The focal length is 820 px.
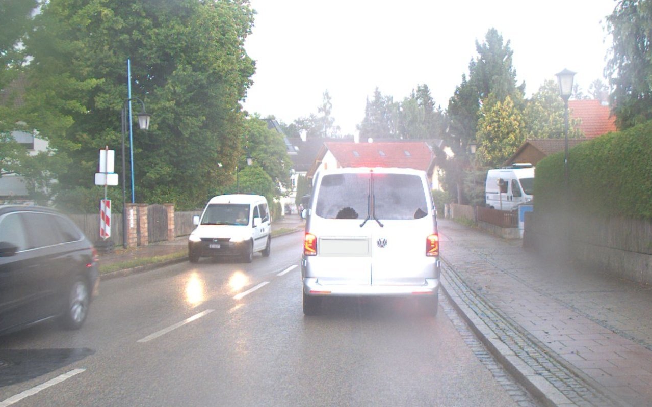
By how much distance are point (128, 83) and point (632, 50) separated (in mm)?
21989

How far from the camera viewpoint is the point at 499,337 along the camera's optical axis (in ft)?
29.3

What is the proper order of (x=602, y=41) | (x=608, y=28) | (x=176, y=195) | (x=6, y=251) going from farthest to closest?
(x=176, y=195) > (x=602, y=41) > (x=608, y=28) > (x=6, y=251)

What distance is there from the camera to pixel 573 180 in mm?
18414

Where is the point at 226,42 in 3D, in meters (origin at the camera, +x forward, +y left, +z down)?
(38.48, 4.67, -7.20)

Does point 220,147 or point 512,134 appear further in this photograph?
point 512,134

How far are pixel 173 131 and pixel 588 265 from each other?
68.3ft

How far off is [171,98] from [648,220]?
71.8ft

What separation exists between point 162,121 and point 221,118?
4821mm

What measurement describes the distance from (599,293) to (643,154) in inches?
96.7

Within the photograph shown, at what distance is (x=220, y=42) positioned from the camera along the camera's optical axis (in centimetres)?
3836

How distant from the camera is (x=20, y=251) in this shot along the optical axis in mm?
8495

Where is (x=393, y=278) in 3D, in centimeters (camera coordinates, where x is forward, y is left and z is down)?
(1047, -86, 92)

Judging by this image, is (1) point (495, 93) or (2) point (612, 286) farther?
(1) point (495, 93)

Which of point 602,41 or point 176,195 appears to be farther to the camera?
point 176,195

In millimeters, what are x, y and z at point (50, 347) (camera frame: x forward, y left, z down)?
(8763, 2922, 1456)

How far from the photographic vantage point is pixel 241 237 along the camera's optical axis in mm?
21809

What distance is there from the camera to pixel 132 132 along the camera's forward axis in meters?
29.5

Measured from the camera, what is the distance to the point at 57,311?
922 centimetres

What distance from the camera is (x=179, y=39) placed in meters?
32.2

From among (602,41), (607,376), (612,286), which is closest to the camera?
(607,376)

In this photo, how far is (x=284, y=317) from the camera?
429 inches

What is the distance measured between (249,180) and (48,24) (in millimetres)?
42715
